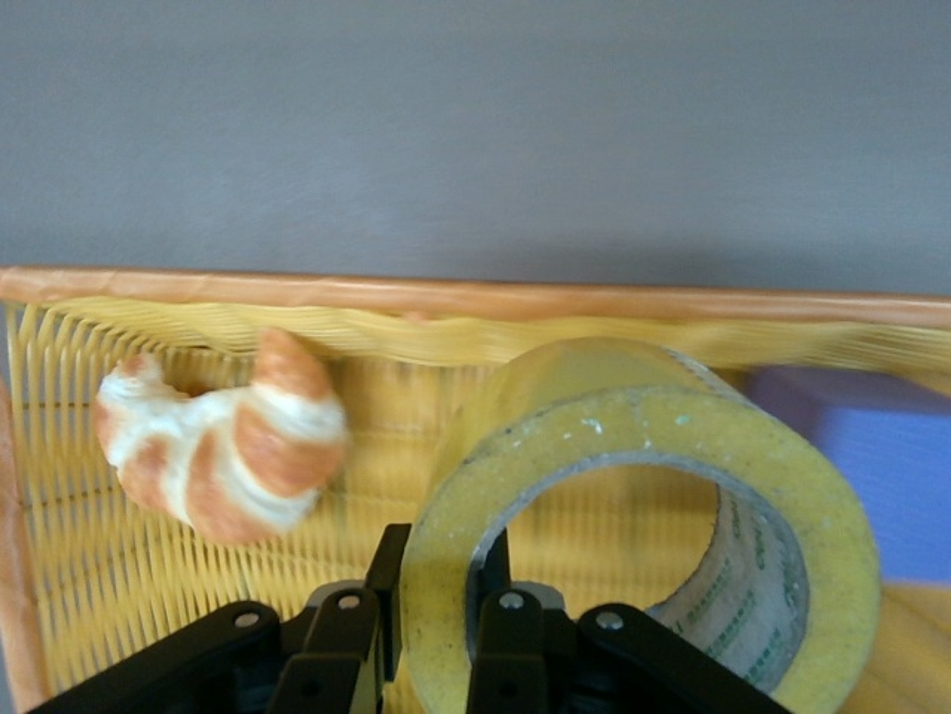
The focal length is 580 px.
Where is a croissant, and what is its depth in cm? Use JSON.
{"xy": [235, 461], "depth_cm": 21.7}
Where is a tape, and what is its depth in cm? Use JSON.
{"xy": [777, 601], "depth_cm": 14.1}
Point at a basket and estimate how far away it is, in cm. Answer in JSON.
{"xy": [104, 576], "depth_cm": 25.3}
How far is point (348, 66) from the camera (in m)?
0.23
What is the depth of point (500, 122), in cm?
23.7
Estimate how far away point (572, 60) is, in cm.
23.1
